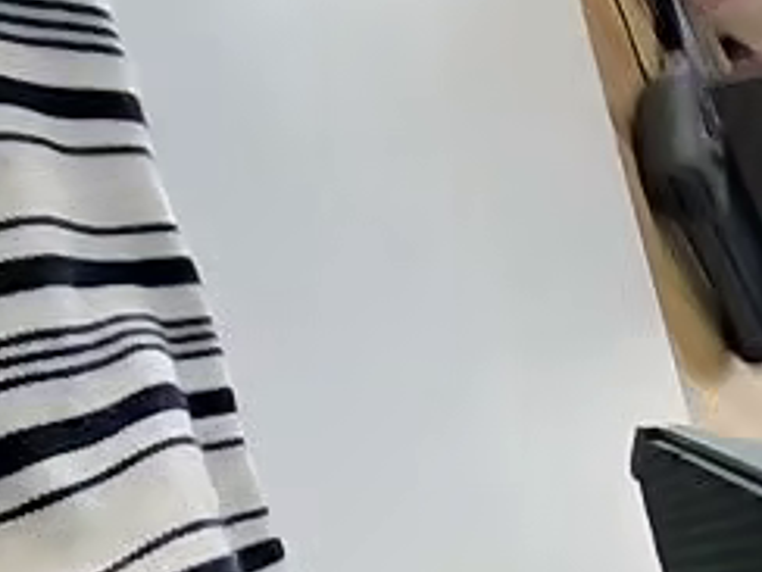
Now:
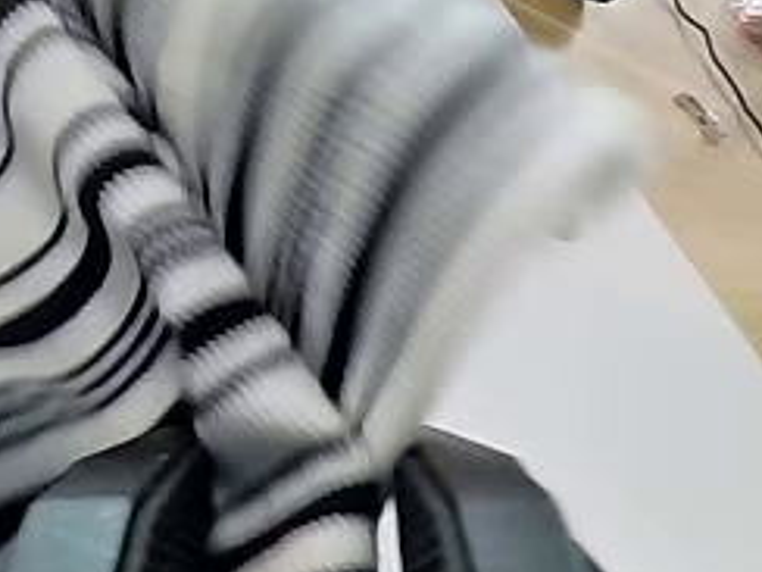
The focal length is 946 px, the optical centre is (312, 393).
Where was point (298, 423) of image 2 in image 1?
moved
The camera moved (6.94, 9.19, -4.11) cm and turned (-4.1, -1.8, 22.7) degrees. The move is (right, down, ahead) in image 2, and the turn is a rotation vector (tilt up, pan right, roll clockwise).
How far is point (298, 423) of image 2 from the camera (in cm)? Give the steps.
Match in image 1: it moved, so can't triangulate
Estimated depth ≈ 8.8 cm
